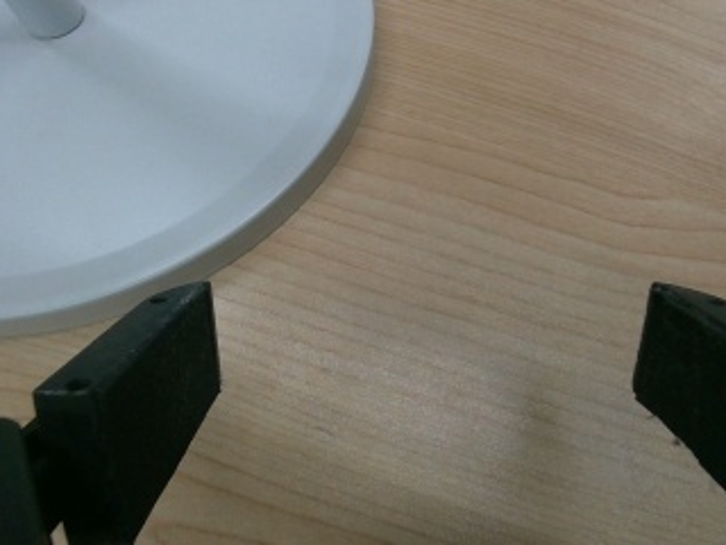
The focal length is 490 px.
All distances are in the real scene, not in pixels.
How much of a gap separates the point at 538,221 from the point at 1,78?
16.1cm

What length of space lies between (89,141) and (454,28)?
0.120 metres

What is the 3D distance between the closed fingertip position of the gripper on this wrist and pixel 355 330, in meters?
0.020

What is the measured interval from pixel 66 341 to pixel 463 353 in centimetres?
9.7

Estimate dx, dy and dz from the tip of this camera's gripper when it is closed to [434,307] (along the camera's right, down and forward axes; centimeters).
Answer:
(0.5, 0.0, 1.3)

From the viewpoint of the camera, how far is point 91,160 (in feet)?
0.441

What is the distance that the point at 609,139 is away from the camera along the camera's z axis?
14.7 cm

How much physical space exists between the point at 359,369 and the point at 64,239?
3.14 inches

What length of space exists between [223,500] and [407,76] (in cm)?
13.1

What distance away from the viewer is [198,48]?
5.91 inches

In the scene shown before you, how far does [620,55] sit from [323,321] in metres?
0.134

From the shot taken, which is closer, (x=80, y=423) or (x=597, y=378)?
(x=80, y=423)

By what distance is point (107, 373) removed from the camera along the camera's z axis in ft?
0.206

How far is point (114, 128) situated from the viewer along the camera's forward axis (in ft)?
0.455

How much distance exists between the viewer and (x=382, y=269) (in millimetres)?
129

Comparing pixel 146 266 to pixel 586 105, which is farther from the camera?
pixel 586 105

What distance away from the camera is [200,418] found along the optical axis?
8.5 centimetres

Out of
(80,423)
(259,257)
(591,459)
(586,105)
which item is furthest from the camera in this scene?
(586,105)

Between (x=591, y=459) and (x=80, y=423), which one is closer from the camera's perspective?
(x=80, y=423)

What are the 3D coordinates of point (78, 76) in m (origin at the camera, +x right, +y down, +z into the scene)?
(-0.084, -0.058, 0.147)

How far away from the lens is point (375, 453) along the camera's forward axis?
0.111 metres

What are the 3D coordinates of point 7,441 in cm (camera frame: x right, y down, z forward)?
(-4.1, 2.0, 5.8)

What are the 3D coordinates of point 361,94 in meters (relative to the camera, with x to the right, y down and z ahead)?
(0.000, -0.052, 0.145)

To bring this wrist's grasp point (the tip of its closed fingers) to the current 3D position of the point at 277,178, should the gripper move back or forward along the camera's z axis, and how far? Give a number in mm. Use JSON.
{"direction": "forward", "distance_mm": 18}

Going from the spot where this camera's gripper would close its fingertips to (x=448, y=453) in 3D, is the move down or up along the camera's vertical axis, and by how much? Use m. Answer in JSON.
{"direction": "down", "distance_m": 0.032}

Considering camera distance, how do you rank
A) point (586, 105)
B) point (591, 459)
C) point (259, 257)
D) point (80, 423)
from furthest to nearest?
point (586, 105) > point (259, 257) > point (591, 459) > point (80, 423)

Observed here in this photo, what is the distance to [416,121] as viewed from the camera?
0.491 feet
